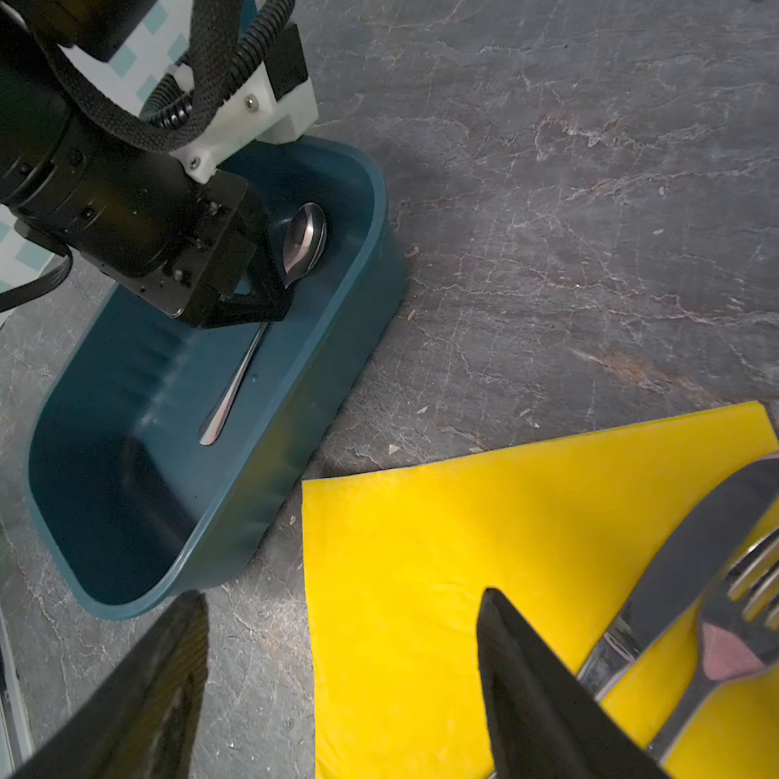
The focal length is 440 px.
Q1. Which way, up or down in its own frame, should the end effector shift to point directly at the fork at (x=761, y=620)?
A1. Down.

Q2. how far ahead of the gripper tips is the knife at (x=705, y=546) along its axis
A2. 5.2 centimeters.

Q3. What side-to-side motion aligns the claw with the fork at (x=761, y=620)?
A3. Right by 14.3 centimeters.

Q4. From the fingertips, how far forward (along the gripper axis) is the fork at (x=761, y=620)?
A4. 3.3 centimeters.

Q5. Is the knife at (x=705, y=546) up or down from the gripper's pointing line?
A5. Down.

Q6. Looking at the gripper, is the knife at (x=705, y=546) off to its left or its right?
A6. Right.

